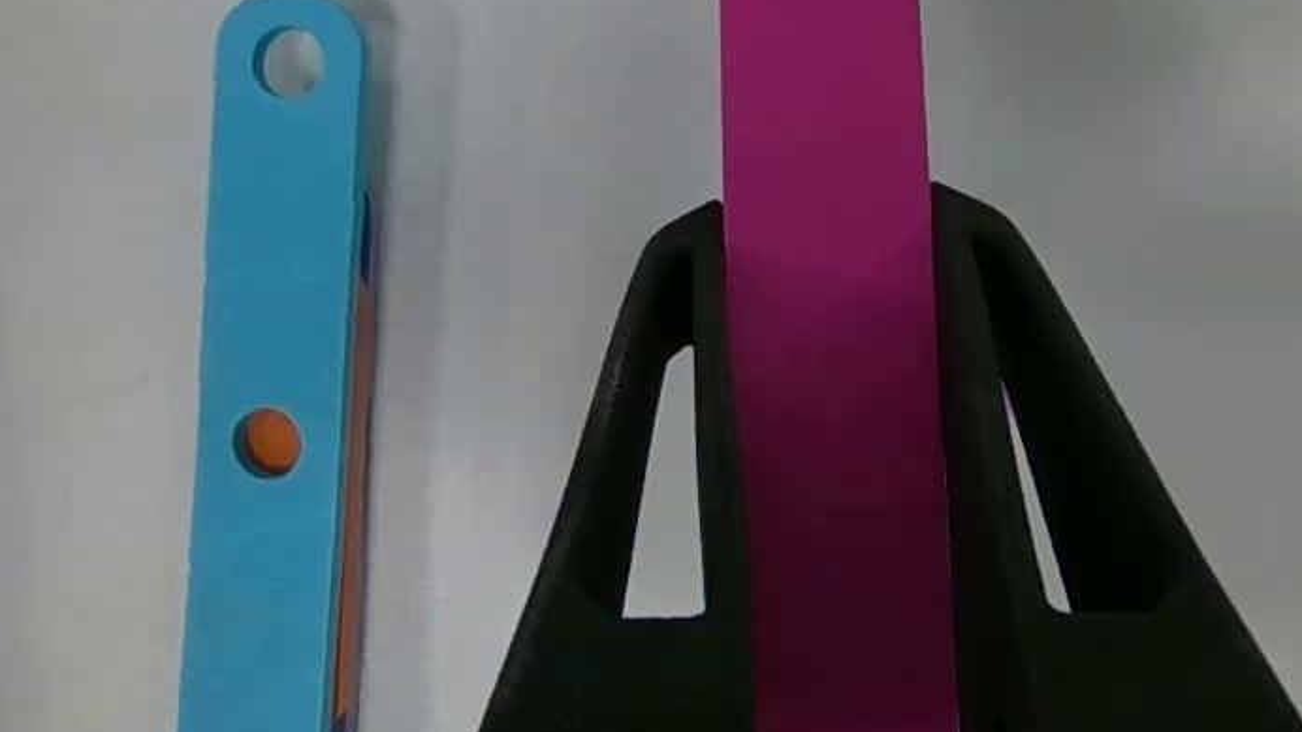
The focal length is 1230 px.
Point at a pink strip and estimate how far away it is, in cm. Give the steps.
Pixel: (825, 132)
Endpoints: (726, 266), (933, 255)
Size in the image = sqrt((933 - 726)^2 + (266 - 255)^2) = 207 px
Actual size: about 2.0 cm
Depth = focal length * actual size / size in the image = 1230 * 2.0 / 207 = 11.9 cm
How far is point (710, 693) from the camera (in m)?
0.082
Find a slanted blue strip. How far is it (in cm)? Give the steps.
Pixel: (281, 232)
Endpoints: (198, 437), (345, 446)
Size in the image = sqrt((345 - 198)^2 + (446 - 437)^2) = 147 px
Actual size: about 2.0 cm
Depth = focal length * actual size / size in the image = 1230 * 2.0 / 147 = 16.7 cm
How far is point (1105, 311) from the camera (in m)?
0.161
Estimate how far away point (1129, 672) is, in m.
0.081
